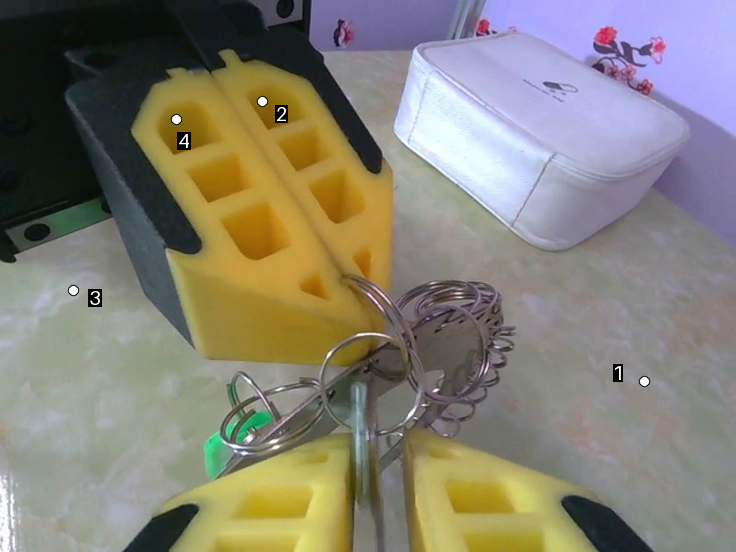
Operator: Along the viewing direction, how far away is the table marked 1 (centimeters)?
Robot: 35.1 centimetres
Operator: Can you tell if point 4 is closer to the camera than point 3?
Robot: yes
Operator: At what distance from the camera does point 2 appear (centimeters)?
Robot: 9.5 centimetres
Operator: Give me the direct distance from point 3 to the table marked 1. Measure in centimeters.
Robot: 42.9 centimetres
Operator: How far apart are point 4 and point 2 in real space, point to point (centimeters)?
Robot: 1.9 centimetres
